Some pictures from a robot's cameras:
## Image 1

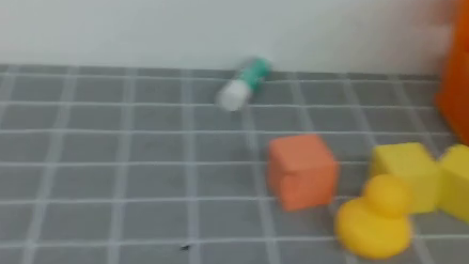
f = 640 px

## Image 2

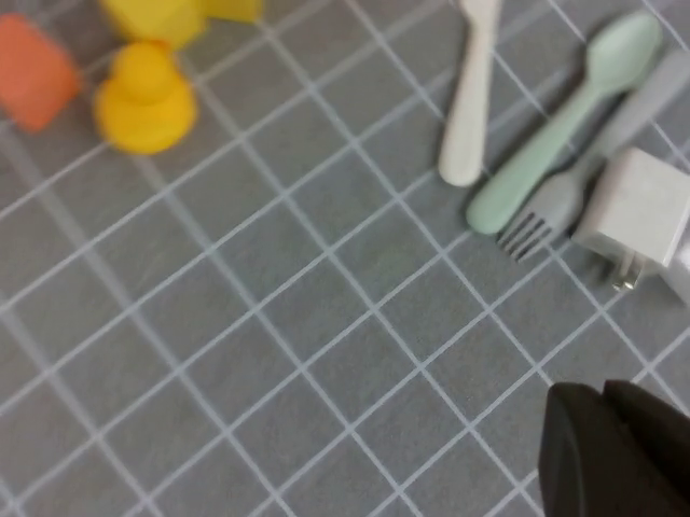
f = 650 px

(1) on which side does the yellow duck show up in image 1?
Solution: right
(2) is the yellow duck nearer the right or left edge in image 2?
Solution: left
